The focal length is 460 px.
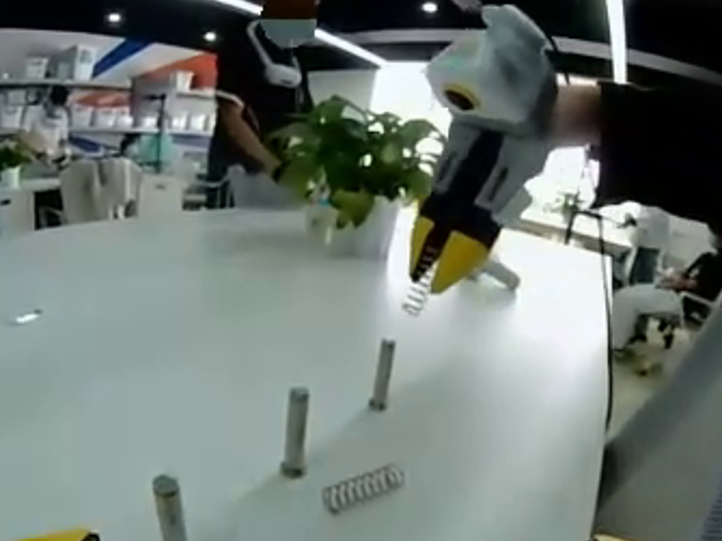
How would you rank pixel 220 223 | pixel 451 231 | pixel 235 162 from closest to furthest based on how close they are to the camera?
pixel 451 231
pixel 220 223
pixel 235 162

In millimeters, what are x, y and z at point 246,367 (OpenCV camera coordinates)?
(-104, 87, 401)

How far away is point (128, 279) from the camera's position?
2.068ft

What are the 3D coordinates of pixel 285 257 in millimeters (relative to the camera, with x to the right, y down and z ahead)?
(-145, -26, 877)

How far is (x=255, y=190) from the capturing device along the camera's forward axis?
1.57m

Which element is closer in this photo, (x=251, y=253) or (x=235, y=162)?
(x=251, y=253)

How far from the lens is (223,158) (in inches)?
63.19

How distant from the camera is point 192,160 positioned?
167.76 inches

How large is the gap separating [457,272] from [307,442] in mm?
158

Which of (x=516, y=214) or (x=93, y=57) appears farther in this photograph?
(x=93, y=57)

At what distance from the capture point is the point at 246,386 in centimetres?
36.7

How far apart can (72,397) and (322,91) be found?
5990 millimetres

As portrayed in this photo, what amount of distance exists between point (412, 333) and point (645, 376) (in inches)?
110.51

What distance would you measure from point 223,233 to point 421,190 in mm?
473

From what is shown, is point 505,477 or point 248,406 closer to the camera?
point 505,477

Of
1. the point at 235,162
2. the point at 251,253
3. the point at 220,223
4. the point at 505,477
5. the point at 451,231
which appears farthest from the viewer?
the point at 235,162

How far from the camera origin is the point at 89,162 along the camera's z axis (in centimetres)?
253.4

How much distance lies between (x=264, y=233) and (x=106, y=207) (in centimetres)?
211.0

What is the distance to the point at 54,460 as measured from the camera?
229 millimetres

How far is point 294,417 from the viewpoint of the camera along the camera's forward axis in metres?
0.25

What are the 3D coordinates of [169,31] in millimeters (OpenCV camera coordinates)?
(-2026, -2658, 4171)

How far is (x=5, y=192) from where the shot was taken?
2266 millimetres

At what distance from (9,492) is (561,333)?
0.67 metres
